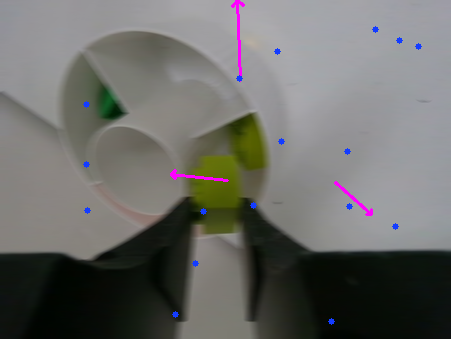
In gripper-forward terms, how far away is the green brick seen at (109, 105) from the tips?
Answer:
Still 90 millimeters.
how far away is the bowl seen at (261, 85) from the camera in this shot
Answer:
Roughly 164 millimeters.
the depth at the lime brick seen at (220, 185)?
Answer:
Depth: 142 millimeters.
